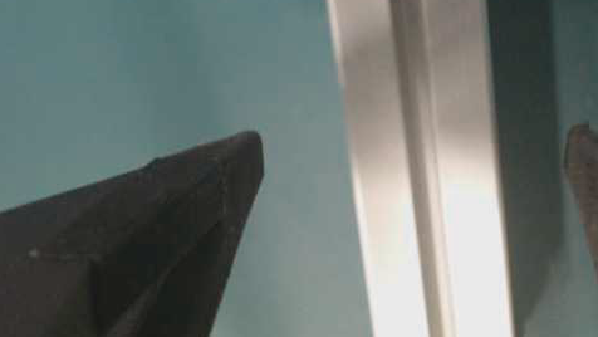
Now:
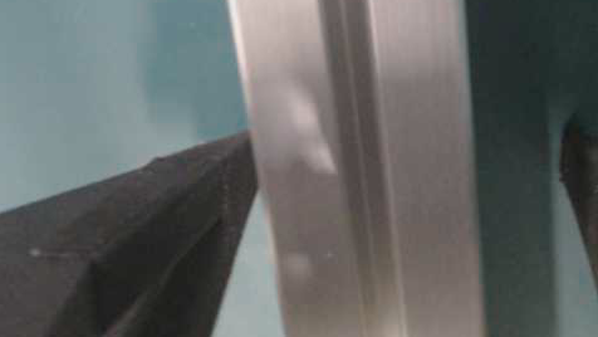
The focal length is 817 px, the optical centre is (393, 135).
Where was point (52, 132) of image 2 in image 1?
[159, 80]
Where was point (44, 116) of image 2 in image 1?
[154, 68]
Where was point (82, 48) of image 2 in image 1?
[184, 14]
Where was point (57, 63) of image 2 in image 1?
[164, 26]
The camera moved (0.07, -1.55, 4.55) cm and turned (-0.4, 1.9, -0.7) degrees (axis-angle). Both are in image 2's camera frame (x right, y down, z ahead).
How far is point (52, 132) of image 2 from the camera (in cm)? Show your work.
Same point in image 1: (159, 80)
Lens distortion: small
With the camera's turn undone = (159, 80) rotated by (0.4, -1.9, 0.7) degrees = (130, 71)
Disparity in x = 130 - 52 = 78 px
Pixels from centre = 130 - 393 = -263 px
Depth = (focal length * move right - pixels from centre * move ahead) / disparity = (817 * 0.07 - (-263) * 4.55) / 78 = (57.19 - (-1196.65)) / 78 = 1253.84 / 78 = 16.1 cm
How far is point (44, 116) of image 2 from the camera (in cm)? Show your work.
Same point in image 1: (154, 68)
Lens distortion: small
With the camera's turn undone = (154, 68) rotated by (0.4, -1.9, 0.7) degrees = (125, 58)
Disparity in x = 125 - 44 = 81 px
Pixels from centre = 125 - 393 = -268 px
Depth = (focal length * move right - pixels from centre * move ahead) / disparity = (817 * 0.07 - (-268) * 4.55) / 81 = (57.19 - (-1219.4)) / 81 = 1276.59 / 81 = 15.8 cm
